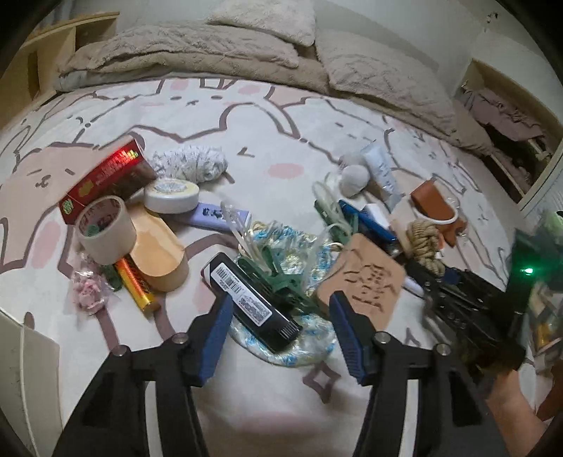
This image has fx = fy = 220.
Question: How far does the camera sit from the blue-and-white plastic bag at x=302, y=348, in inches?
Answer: approx. 5.2 in

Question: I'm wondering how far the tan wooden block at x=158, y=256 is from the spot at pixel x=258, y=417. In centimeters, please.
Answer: approx. 12.9 cm

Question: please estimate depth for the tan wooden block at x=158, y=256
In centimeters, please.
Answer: approx. 13.6 cm

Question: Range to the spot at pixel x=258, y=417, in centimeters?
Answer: approx. 10.4 cm

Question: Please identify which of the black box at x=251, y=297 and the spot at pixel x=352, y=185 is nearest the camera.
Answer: the black box at x=251, y=297

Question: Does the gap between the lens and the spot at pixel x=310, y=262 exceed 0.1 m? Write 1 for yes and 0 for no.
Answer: 1

